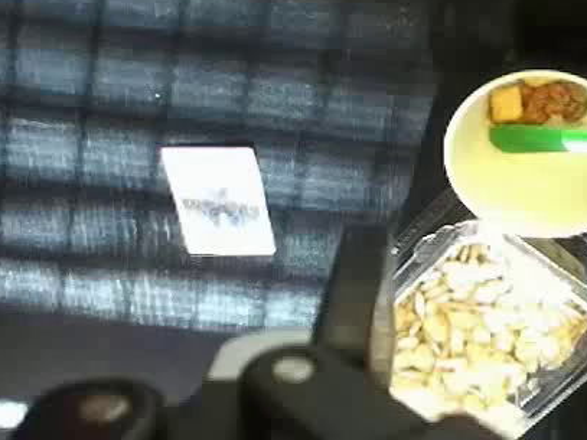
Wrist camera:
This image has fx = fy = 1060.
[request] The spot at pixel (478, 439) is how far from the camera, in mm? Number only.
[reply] 95
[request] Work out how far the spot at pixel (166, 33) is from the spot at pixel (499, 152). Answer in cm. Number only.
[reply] 22.4
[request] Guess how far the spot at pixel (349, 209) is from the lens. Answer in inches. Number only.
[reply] 28.9
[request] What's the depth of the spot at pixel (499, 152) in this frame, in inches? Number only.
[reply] 25.5
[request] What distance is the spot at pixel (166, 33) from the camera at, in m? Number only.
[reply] 0.690
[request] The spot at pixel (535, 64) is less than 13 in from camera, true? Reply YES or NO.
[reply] NO
